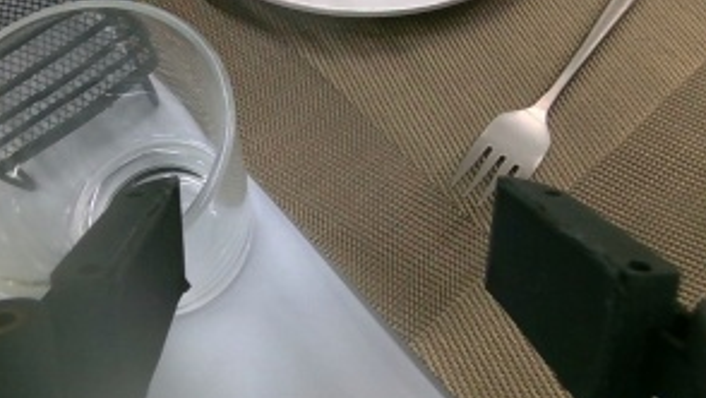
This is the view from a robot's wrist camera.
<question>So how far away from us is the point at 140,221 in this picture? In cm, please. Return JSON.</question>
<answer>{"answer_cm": 8.3}</answer>
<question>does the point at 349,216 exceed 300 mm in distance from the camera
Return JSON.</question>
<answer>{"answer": false}</answer>
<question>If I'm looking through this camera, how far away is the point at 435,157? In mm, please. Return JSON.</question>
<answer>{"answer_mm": 205}</answer>
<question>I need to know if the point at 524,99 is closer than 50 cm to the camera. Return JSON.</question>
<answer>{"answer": true}</answer>
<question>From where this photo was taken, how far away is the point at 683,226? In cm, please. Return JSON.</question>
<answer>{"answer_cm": 20.2}</answer>
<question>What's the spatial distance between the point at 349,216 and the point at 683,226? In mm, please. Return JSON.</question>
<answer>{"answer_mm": 119}</answer>
